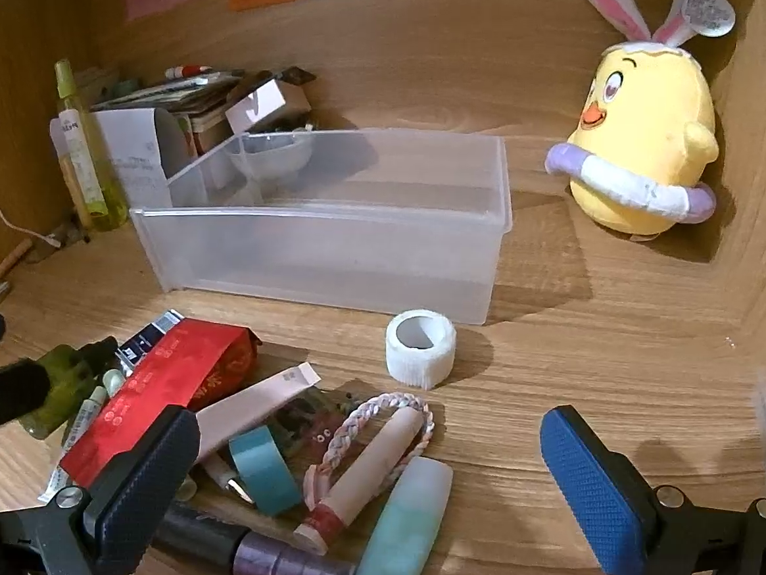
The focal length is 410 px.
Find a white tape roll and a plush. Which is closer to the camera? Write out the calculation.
White tape roll: pixel (421, 363), depth ≈ 20.4 cm
Plush: pixel (637, 155), depth ≈ 24.3 cm
Compare the depths: 20.4 < 24.3
Closer to the camera: white tape roll
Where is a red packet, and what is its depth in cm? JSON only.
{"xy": [198, 363], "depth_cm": 20.1}
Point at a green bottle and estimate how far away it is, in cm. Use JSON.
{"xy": [71, 369], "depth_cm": 20.6}
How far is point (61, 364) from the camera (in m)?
0.202
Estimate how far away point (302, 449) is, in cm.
17.9
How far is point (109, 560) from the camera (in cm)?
5.4
